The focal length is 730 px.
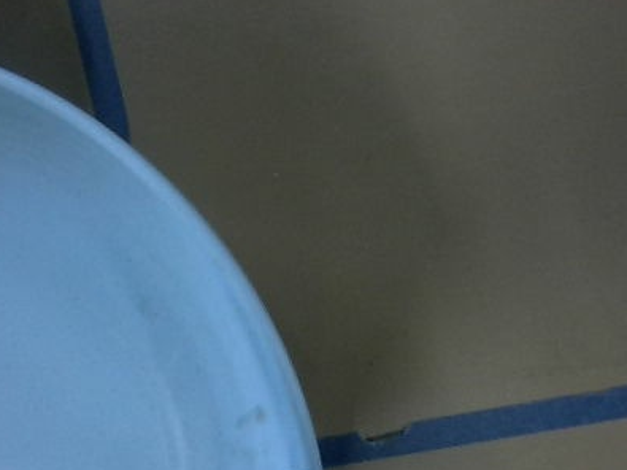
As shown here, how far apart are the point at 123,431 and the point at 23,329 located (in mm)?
34

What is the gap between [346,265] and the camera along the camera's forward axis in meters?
0.227

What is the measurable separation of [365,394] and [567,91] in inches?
4.26

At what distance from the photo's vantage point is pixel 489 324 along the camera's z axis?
22.5cm

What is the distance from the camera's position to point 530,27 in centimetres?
21.8

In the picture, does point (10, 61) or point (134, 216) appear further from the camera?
point (10, 61)

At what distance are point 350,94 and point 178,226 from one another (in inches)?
3.47

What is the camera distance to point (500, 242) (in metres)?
0.223

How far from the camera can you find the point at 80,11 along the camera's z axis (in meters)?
0.227

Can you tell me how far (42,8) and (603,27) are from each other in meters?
0.169

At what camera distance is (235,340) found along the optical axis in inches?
6.27

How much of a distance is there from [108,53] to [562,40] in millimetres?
136

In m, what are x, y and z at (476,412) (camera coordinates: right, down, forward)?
(0.050, 0.054, 0.227)

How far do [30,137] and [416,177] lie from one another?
11.5 centimetres

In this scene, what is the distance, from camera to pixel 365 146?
0.224m

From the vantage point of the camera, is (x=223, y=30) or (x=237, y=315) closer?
(x=237, y=315)

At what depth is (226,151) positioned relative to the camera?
22.7 cm

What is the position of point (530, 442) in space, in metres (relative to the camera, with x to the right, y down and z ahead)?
(0.066, 0.064, 0.227)

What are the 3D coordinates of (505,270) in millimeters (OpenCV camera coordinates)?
(57, 11, 224)

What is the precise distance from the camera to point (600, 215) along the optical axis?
221 mm

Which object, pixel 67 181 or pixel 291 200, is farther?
pixel 291 200
